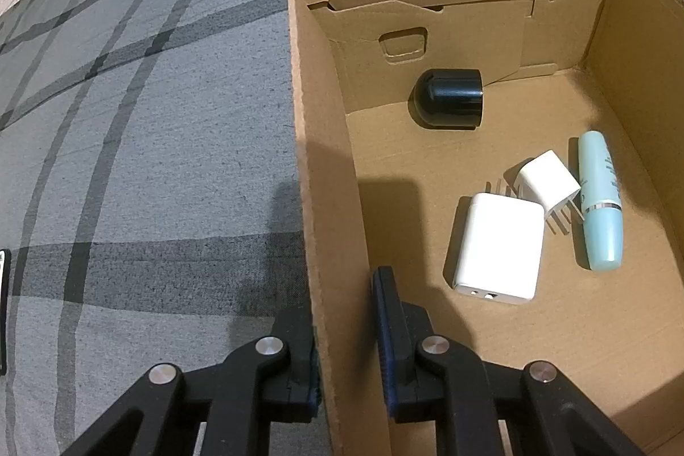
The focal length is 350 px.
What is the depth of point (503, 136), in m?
0.214
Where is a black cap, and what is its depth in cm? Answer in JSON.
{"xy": [448, 95], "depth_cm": 19.9}
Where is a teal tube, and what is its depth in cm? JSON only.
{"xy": [601, 198], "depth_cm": 16.0}
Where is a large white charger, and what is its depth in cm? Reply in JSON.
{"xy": [497, 246], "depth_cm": 15.9}
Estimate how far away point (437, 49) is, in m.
0.205
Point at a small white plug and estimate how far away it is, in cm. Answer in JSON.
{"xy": [548, 185], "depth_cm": 16.8}
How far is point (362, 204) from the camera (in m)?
0.210
